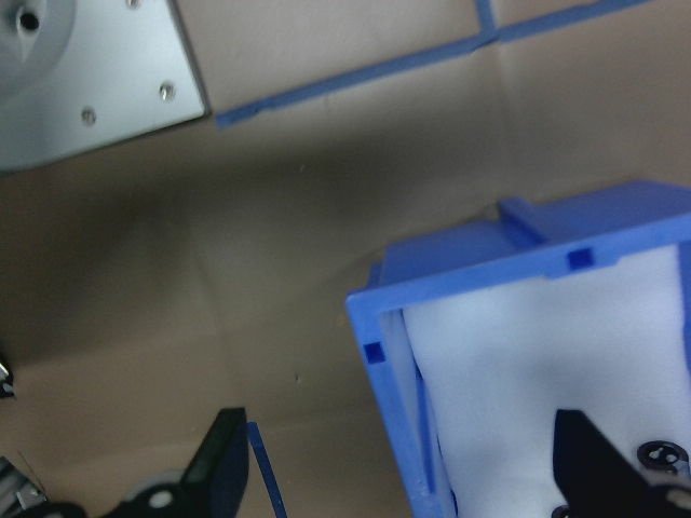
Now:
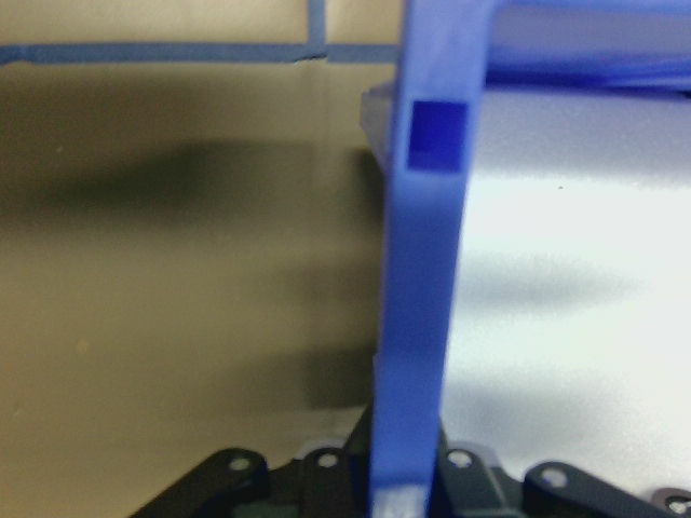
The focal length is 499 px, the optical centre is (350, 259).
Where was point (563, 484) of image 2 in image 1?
on the gripper
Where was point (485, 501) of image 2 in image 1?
on the gripper
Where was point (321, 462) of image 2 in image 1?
on the gripper
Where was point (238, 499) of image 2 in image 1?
on the gripper
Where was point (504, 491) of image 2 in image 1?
on the gripper
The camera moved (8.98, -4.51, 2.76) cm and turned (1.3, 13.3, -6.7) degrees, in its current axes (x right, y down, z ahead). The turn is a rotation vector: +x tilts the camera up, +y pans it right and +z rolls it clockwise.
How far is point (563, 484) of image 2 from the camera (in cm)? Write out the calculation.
Match in image 1: it moves with the camera, so can't triangulate
Depth by eye ≈ 10.2 cm
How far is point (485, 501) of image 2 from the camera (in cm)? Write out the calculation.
Match in image 1: it moves with the camera, so can't triangulate
Depth by eye ≈ 9.8 cm
